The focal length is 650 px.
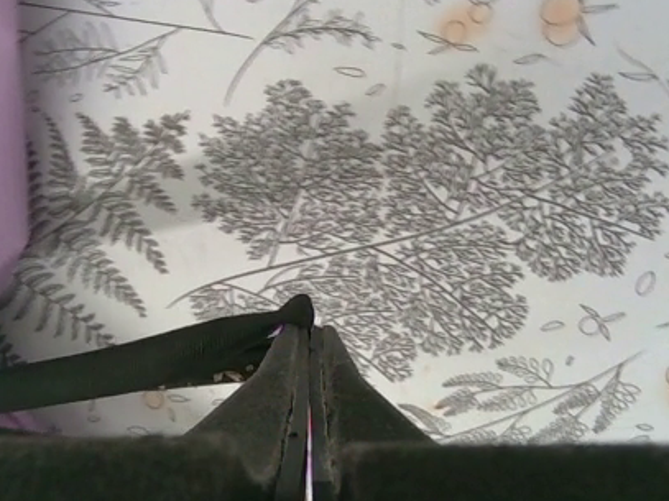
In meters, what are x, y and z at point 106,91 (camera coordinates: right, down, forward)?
(-0.077, -0.054, 0.217)

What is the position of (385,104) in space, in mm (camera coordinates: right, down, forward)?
(16, -45, 200)

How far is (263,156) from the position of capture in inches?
8.25

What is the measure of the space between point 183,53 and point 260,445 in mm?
164

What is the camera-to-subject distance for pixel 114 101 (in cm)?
21.7

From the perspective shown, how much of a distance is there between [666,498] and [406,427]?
0.057 metres

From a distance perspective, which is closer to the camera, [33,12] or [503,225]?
[503,225]

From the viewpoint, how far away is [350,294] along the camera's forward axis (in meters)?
0.210

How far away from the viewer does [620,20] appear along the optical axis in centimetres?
18.5

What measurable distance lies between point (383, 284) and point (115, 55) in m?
0.117

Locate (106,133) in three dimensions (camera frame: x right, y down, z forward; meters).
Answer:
(-0.078, -0.040, 0.219)

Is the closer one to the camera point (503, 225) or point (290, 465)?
point (290, 465)

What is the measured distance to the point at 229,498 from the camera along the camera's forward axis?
3.9cm

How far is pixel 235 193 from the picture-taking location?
0.699 feet

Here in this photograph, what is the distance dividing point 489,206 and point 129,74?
125mm

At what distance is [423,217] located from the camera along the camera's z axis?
0.202m

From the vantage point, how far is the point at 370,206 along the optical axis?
20.5 cm

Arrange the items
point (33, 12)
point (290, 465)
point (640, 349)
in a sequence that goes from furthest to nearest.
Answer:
point (33, 12), point (640, 349), point (290, 465)

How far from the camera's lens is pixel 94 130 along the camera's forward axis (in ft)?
0.720

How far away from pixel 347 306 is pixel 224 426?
0.127 metres

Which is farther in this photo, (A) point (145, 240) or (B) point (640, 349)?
(A) point (145, 240)

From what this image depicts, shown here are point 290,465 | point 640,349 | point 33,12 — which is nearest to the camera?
point 290,465

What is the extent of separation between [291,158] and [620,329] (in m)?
0.114
